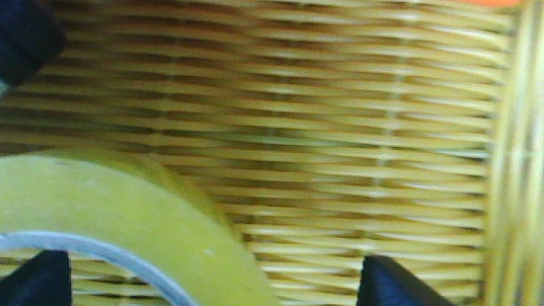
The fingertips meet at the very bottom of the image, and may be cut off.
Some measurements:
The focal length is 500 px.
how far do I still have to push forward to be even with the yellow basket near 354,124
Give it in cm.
5.2 cm
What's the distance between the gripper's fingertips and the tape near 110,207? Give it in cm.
3.8 cm
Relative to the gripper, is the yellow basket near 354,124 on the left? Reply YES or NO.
NO
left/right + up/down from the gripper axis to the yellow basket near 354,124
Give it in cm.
right by 3.9 cm, up by 2.9 cm
